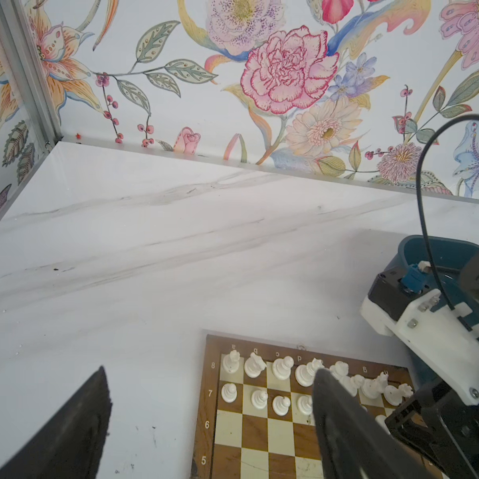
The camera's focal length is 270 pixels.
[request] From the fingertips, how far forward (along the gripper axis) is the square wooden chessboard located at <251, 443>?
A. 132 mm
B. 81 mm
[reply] B. 81 mm
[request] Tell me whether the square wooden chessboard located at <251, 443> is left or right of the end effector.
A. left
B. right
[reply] B. right
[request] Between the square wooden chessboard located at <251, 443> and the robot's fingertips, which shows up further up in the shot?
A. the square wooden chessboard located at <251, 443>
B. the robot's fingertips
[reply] B. the robot's fingertips
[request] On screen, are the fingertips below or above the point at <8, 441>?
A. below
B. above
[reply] B. above
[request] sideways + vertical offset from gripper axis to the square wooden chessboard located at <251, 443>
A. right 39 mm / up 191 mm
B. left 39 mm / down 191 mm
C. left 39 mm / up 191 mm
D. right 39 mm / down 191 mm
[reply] D. right 39 mm / down 191 mm
